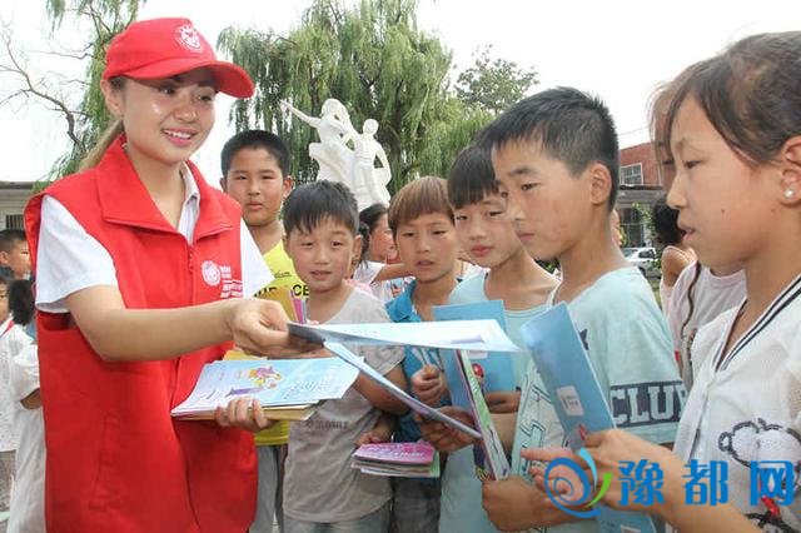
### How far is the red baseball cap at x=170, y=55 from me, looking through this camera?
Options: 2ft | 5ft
5ft

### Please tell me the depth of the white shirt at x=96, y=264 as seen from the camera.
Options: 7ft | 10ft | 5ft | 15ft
5ft

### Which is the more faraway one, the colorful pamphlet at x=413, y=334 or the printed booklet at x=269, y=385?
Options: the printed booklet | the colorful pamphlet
the printed booklet

